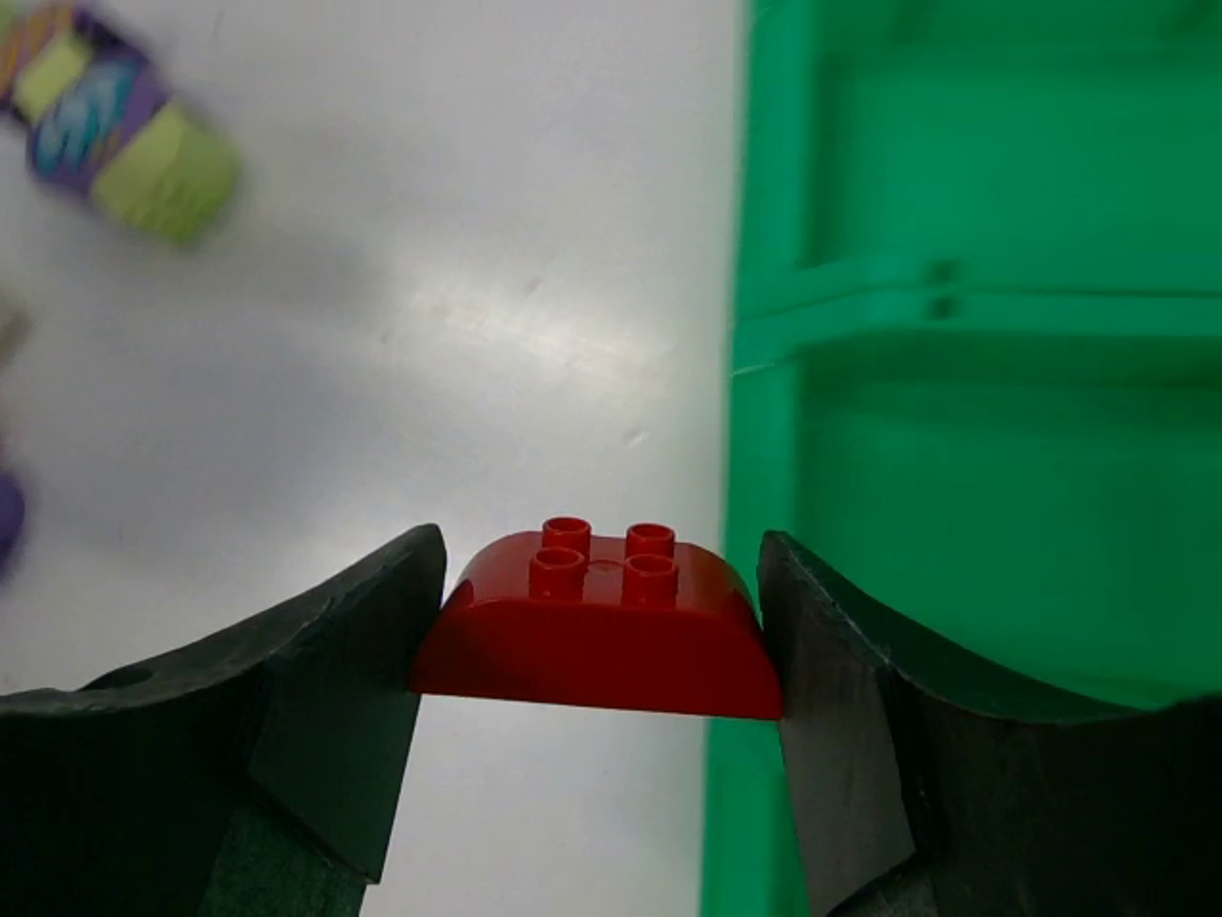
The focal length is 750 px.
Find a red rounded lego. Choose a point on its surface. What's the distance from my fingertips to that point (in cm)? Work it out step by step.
Where the fingertips would meet: pixel (599, 548), depth ~ 14.9 cm
Red rounded lego: pixel (596, 627), depth ~ 11.8 cm
Forward = object depth - fingertip depth = 11.8 - 14.9 = -3.1 cm
Right of the fingertips ~ 0.1 cm
Down from the fingertips ~ 0.9 cm
Distance = sqrt(forward**2 + right**2 + down**2) = sqrt((-3.1)**2 + 0.1**2 + 0.9**2) = 3.2 cm
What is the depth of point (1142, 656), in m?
0.243
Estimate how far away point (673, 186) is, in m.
0.284
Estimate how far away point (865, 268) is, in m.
0.197
